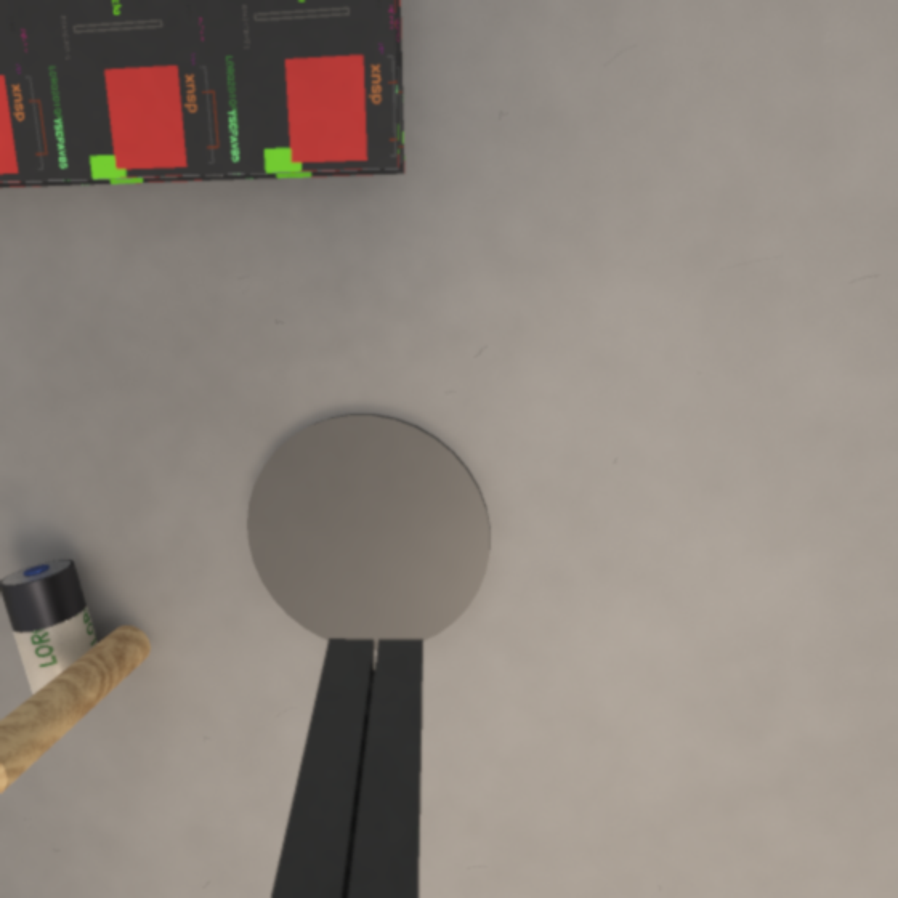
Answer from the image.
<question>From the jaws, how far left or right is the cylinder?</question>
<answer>left: 115 millimetres</answer>
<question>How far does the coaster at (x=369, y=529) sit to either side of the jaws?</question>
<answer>left: 13 millimetres</answer>
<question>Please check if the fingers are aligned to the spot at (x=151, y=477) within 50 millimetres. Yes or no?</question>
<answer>no</answer>
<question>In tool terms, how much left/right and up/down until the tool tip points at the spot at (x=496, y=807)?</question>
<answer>right: 36 millimetres; down: 148 millimetres</answer>
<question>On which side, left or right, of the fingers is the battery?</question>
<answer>left</answer>
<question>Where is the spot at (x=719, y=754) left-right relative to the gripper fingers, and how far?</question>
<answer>right: 121 millimetres</answer>
